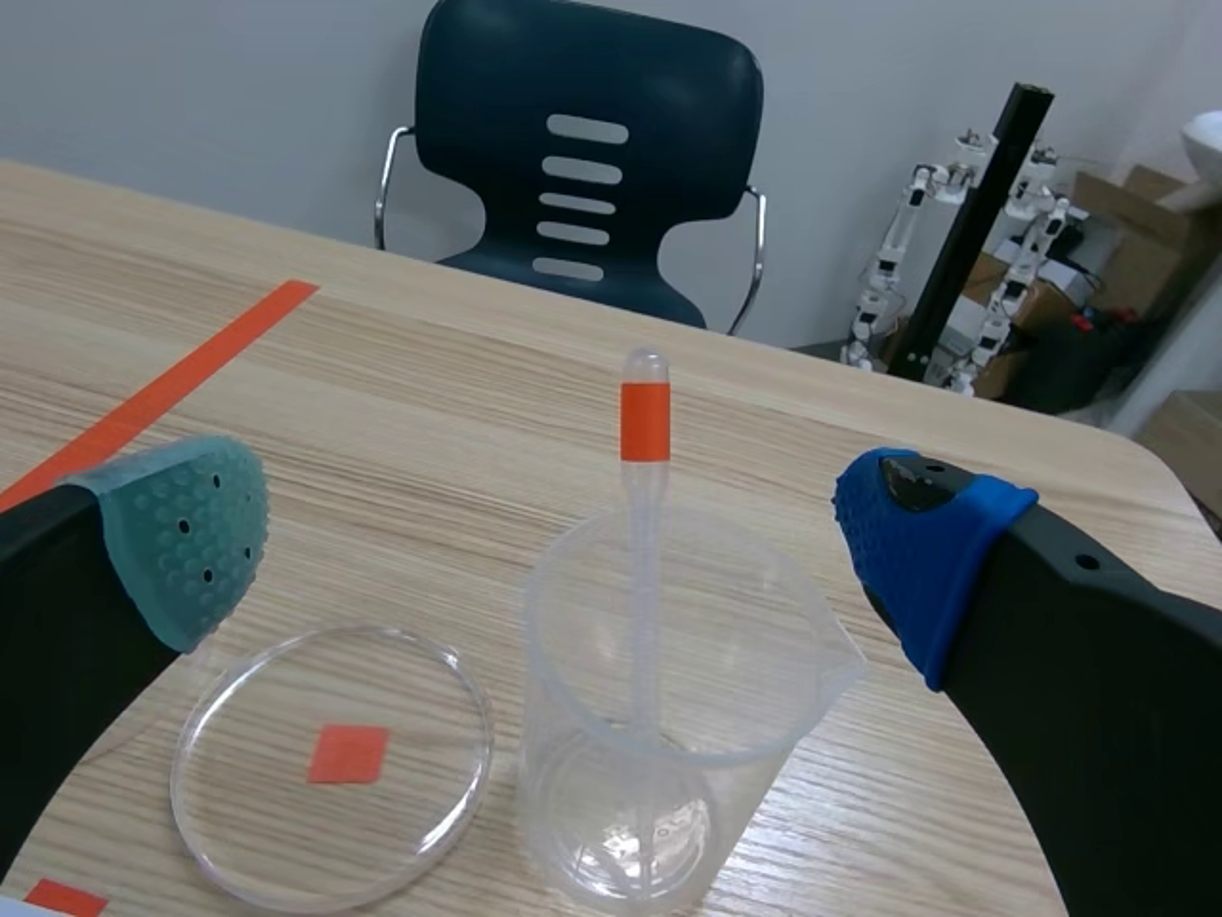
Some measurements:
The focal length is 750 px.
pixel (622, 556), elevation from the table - 3.6 in
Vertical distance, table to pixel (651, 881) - 1.2 in
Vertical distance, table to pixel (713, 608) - 3.0 in
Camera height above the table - 9.2 in
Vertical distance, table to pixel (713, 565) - 3.4 in
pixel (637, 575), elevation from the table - 3.5 in
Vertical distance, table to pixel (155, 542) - 6.4 in
